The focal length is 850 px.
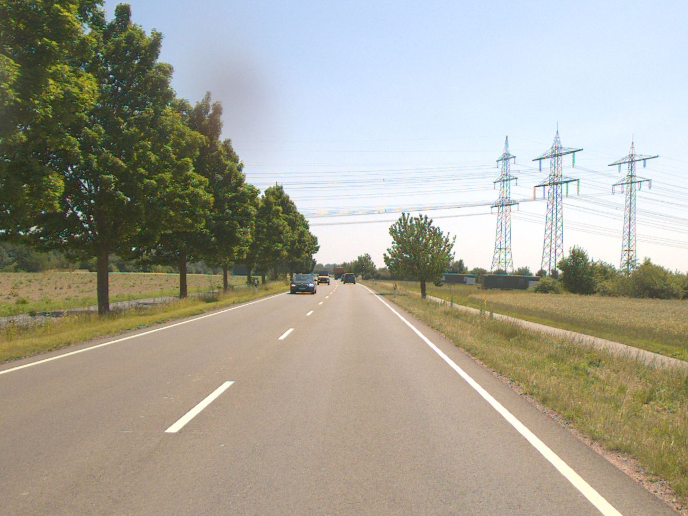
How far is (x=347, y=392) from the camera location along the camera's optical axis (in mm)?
11116

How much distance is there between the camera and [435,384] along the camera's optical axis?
1212 cm

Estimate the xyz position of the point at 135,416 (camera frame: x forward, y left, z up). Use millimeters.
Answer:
(9322, 2254, -1629)

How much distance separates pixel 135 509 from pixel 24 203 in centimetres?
1431

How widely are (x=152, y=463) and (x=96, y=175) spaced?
77.6 ft

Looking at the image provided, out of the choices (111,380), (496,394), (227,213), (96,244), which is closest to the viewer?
(496,394)

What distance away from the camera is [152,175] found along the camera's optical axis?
31.4m

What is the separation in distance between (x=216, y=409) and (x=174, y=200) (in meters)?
24.3

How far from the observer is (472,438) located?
8.12 m

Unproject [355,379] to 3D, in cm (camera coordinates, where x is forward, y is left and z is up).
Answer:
(1268, -18, -172)

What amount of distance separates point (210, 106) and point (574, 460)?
4293 centimetres

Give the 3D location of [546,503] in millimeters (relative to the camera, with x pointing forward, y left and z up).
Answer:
(5757, -1382, -1595)

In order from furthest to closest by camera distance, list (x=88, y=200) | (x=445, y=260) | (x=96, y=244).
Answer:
(x=445, y=260), (x=96, y=244), (x=88, y=200)

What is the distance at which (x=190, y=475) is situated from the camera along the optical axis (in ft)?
21.5

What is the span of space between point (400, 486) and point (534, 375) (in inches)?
287

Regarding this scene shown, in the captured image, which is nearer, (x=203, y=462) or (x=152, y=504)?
(x=152, y=504)

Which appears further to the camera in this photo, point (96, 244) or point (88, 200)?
point (96, 244)

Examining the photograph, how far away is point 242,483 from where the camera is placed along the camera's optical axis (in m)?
6.38

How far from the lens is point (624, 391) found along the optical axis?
12467mm

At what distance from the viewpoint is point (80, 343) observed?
62.0 feet

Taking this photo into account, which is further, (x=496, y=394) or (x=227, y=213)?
(x=227, y=213)

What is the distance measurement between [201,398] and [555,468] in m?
5.08

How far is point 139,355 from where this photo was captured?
16057mm
